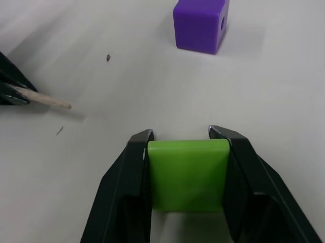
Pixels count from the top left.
If I drew a straight line from the point at x=165, y=85 to the light green block at x=188, y=174, how long would it be? In cm, please.
6.8
The point at x=202, y=164 from the point at x=60, y=55, distance? In cm, please.
14.8
In this photo, does the point at x=147, y=48 lie less than 30 centimeters from the point the shot was taken from?
yes
Please verify whether the lens is less than 24 centimeters from the point at x=60, y=55.
yes
Which is nearest the camera out of the light green block at x=188, y=174 and the point at x=165, y=85?
light green block at x=188, y=174
Judging from the image, how far is the point at x=205, y=164 from the point at x=88, y=44? In cm, please.
14.3
Please tell me the depth of the point at x=205, y=164 as seen from the camera. In cm, please.
7.1
At what distance from the camera does the point at x=39, y=35 appear? In cm, please.
18.1
